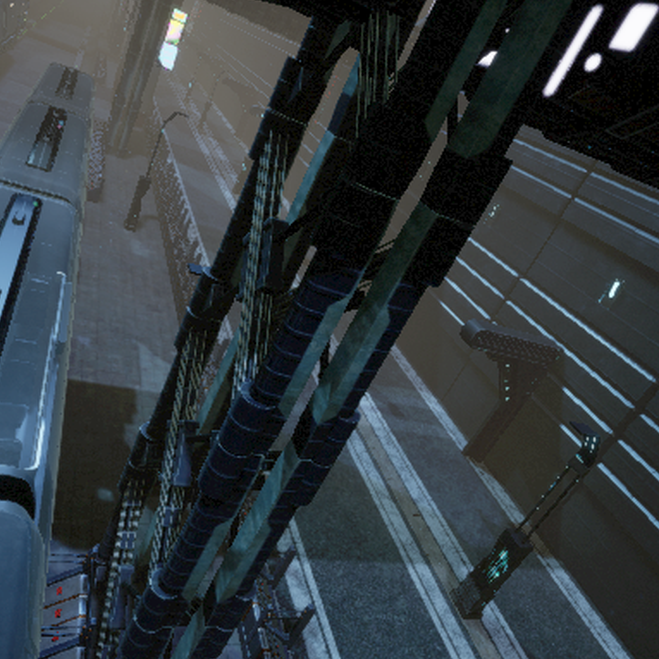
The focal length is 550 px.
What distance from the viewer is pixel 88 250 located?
67.0 feet

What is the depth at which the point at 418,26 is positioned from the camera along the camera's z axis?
30082 millimetres

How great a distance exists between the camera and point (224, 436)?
18.7ft

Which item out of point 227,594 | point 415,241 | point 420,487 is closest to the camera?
point 415,241

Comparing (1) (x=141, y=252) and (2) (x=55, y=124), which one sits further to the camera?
(1) (x=141, y=252)

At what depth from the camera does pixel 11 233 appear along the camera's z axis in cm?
880

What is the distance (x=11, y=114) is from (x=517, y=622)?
3777 centimetres

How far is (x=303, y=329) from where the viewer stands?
16.9ft

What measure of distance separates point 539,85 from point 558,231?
54.0ft

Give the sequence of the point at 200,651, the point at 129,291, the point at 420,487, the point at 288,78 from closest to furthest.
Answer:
1. the point at 288,78
2. the point at 200,651
3. the point at 420,487
4. the point at 129,291

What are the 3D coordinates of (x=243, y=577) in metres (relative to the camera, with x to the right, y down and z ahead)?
(-1.11, 3.02, 7.02)

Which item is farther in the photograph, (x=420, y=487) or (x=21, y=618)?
(x=420, y=487)

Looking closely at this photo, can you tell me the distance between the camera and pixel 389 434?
19334 mm

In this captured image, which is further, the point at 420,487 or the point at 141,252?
the point at 141,252

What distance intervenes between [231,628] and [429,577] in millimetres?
8358

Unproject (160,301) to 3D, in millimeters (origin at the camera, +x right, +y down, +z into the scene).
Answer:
(-6272, -1059, 19669)

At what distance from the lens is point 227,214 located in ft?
103

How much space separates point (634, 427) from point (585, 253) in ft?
18.4

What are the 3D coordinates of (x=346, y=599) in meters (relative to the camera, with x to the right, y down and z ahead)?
(0.28, 5.86, 12.82)

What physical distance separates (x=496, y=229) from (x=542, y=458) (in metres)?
8.65

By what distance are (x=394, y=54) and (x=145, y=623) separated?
699 cm

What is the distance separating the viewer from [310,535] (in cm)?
1384

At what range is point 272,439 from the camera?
5822 mm
